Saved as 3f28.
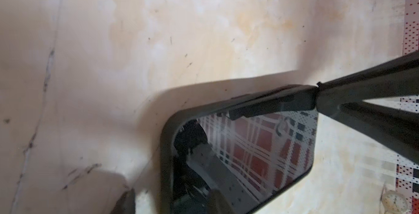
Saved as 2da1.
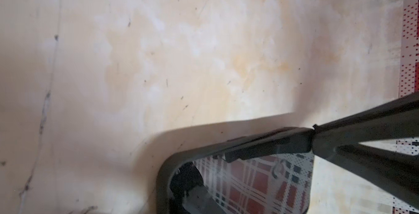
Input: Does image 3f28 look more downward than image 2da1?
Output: Yes
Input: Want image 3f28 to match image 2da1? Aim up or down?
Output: Up
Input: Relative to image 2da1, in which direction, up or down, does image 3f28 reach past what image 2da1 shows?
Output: Down
